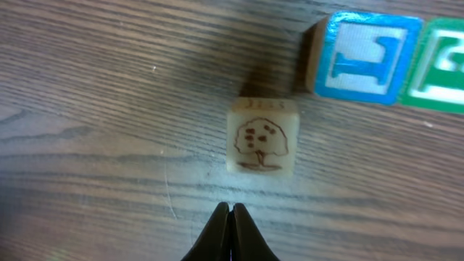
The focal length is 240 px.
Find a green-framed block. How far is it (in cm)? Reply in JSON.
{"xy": [433, 84], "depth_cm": 8.2}
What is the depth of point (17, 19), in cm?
13.5
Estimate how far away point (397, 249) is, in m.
0.139
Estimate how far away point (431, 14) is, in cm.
10.0
